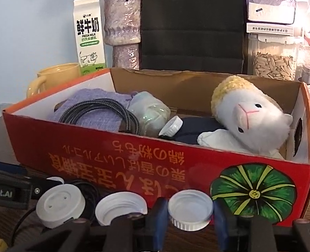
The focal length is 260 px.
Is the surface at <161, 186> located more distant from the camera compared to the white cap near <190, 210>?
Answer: Yep
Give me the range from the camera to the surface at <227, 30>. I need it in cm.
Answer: Estimated at 52.4 centimeters.
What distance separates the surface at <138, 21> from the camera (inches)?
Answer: The camera is 24.6 inches from the surface at <138, 21>.
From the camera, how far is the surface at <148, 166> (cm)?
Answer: The depth is 18.8 centimeters.
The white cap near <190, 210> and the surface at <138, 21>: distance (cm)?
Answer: Best guess: 58.2 centimeters.
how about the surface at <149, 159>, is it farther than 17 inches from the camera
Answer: Nope
